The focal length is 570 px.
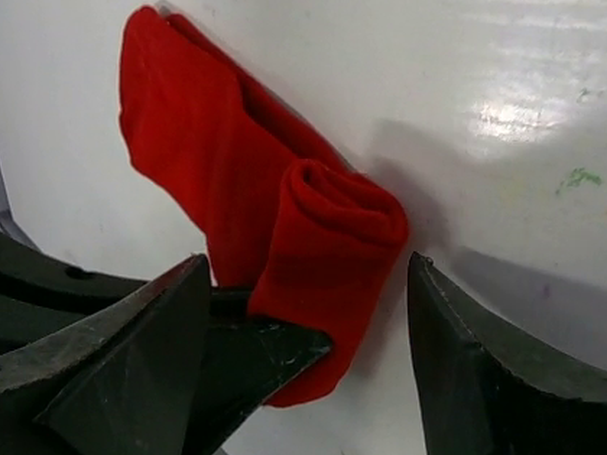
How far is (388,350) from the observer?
0.187 m

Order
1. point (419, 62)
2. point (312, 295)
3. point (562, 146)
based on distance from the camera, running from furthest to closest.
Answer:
point (312, 295), point (419, 62), point (562, 146)

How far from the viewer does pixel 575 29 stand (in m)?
0.109

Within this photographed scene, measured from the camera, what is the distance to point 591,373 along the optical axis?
0.257 feet

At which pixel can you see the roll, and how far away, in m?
(330, 241), 0.154 m

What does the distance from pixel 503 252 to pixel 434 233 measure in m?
0.022

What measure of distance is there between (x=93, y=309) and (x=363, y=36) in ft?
0.380

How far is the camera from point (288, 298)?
0.560 ft

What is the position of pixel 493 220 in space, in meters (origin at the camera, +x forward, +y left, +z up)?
(0.139, -0.047, 0.002)

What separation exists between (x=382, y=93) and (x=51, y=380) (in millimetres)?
112

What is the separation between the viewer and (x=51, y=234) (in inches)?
19.73

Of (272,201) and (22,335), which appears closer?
(22,335)

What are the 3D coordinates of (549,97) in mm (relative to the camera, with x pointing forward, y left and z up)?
(117, -52, 28)

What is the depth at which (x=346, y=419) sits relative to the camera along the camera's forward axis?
0.721 ft

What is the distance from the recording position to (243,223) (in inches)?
7.99

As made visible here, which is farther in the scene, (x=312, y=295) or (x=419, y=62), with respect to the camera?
(x=312, y=295)

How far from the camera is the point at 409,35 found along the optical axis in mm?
141

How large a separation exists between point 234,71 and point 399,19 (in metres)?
0.078
